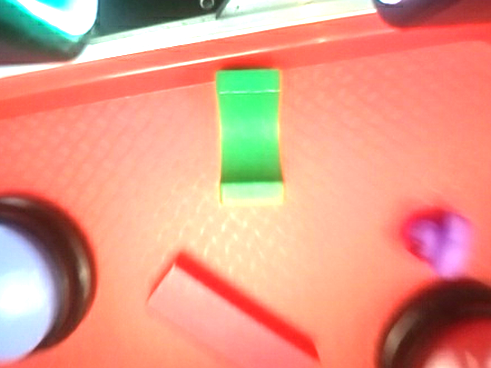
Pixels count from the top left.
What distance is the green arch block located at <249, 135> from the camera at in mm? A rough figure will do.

179mm.

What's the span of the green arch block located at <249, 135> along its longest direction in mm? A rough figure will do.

62mm.

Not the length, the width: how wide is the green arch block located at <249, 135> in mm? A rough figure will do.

29mm.

